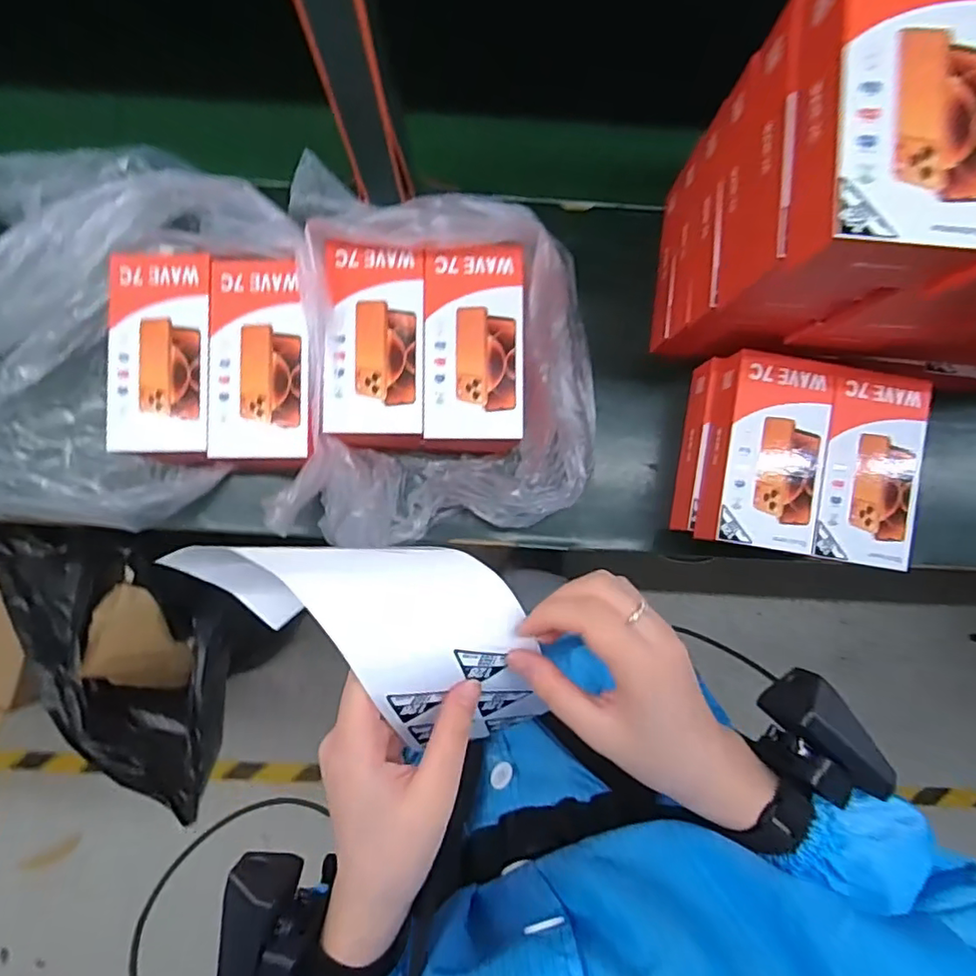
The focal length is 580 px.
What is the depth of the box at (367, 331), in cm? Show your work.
Opposite edges: (372, 244), (371, 444)
Physical size ≈ 18.9 cm
Size in the image = √((372 − 371)² + (444 − 244)²) = 200 px
Depth = focal length × physical size ÷ size in the image = 580 × 18.9 ÷ 200 = 54.8 cm
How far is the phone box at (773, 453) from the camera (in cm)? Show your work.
Opposite edges: (780, 356), (751, 546)
Physical size ≈ 18.6 cm
Size in the image = √((780 − 751)² + (546 − 356)²) = 192 px
Depth = focal length × physical size ÷ size in the image = 580 × 18.6 ÷ 192 = 56.2 cm
